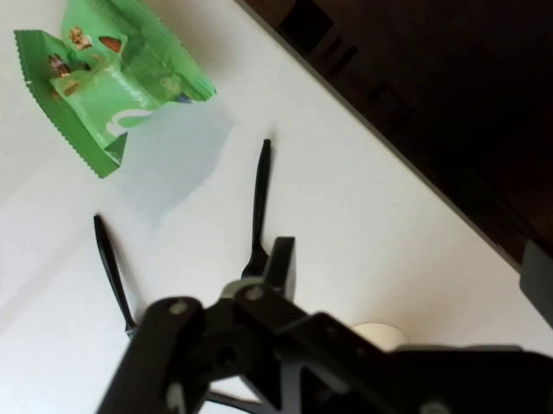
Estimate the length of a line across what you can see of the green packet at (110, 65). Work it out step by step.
Actual size ≈ 8.5 cm
Opposite edges: (47, 114), (163, 25)
Size in pixels = √((163 − 47)² + (114 − 25)²) = 146 px
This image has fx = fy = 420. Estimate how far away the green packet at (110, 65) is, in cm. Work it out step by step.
Distance = focal length × actual size ÷ size in pixels = 420 × 8.5 ÷ 146 = 24.5 cm
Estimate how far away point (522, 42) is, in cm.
104.9
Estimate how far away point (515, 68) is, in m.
1.073
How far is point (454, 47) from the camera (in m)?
1.051
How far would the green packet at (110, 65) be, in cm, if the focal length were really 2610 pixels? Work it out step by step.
Distance = focal length × actual size ÷ size in pixels = 2610 × 8.5 ÷ 146 = 152.0 cm
